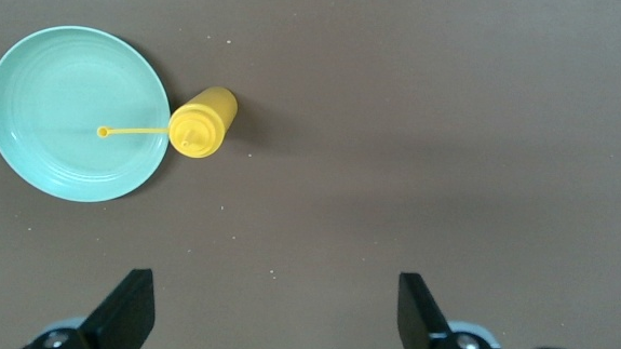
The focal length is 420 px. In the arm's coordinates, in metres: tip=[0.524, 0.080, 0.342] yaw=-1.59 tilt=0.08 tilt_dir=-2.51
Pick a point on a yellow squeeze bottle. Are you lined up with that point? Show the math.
Yellow squeeze bottle: at (200, 122)
Spot straight below the gripper: (281, 129)
Offset right in the picture ≈ -0.065 m
Offset up in the picture ≈ 0.035 m
Picture right, in the arm's axes = (cos(yaw), sin(yaw)) = (cos(-1.59), sin(-1.59)) = (-0.019, -1.000)
Picture up, in the arm's axes = (-sin(yaw), cos(yaw)) = (1.000, -0.019)
Move = offset right × picture right + offset up × picture up = -0.065 × (-0.019, -1.000) + 0.035 × (1.000, -0.019) = (0.036, 0.064) m
Goal = tip + move = (0.524, 0.080) + (0.036, 0.064) = (0.560, 0.144) m
Length of the move = √(0.036² + 0.064²) = 0.073 m
Lined up (within 0.02 m)? 0.073 ≥ 0.02, so no
